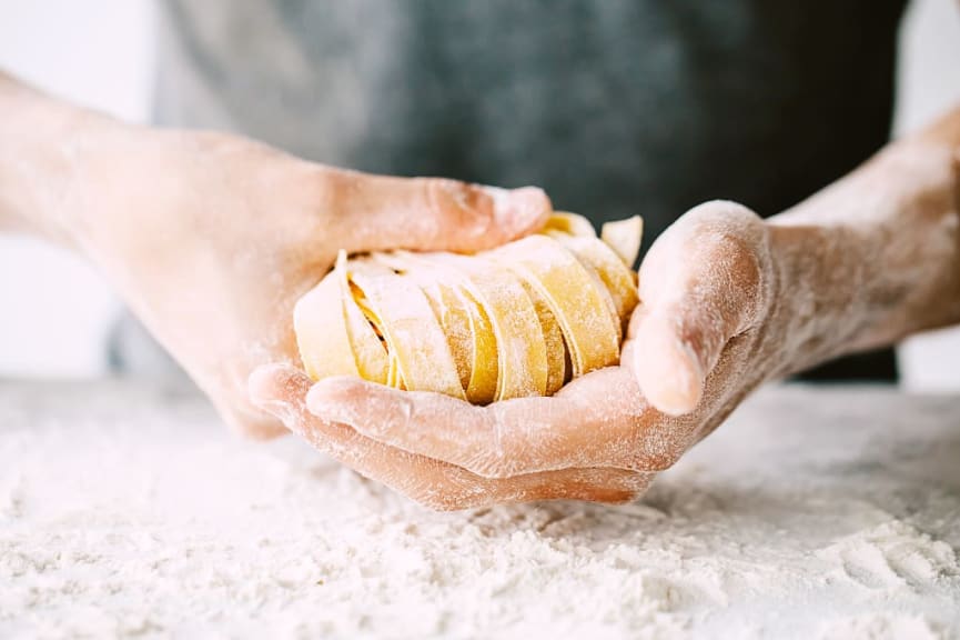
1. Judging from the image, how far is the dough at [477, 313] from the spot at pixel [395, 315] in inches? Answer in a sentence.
The distance separating the dough at [477, 313] and the spot at pixel [395, 315] is roughly 1.0 inches.
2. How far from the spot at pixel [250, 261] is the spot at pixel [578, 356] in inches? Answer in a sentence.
The distance from the spot at pixel [578, 356] to the spot at pixel [250, 261] is 4.8 inches.
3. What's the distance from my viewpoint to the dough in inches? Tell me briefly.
Measured from the camera, the dough is 15.0 inches away.
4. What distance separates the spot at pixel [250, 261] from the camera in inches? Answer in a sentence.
The range from the camera to the spot at pixel [250, 261] is 16.8 inches.
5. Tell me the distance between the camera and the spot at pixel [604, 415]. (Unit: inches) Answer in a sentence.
The spot at pixel [604, 415] lies at roughly 14.4 inches from the camera.
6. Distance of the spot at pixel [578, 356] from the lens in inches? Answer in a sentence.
The picture puts the spot at pixel [578, 356] at a depth of 15.2 inches.
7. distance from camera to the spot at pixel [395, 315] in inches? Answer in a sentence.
The camera sees the spot at pixel [395, 315] at a depth of 14.8 inches.
